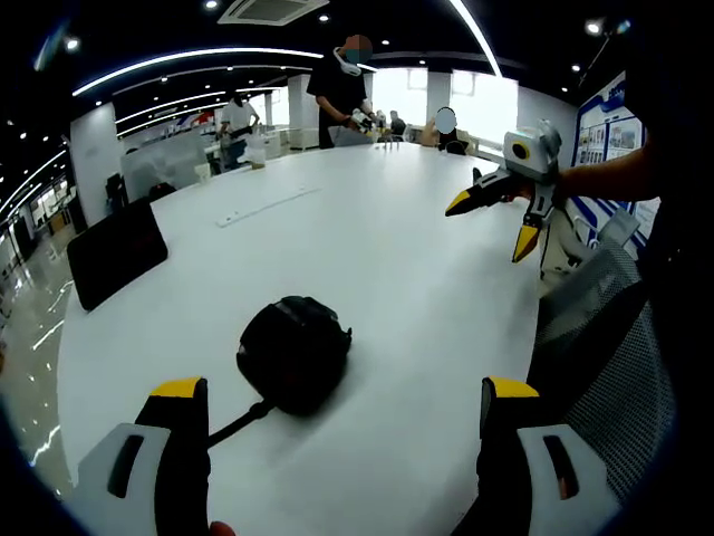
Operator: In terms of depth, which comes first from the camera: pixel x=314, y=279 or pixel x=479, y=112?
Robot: Pixel x=314, y=279
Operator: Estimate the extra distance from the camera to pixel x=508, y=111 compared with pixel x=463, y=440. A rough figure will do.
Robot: 3160 mm
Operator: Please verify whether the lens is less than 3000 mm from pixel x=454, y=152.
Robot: Yep
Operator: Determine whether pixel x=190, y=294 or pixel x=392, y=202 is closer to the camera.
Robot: Pixel x=190, y=294
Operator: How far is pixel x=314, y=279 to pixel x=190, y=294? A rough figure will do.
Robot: 189 mm
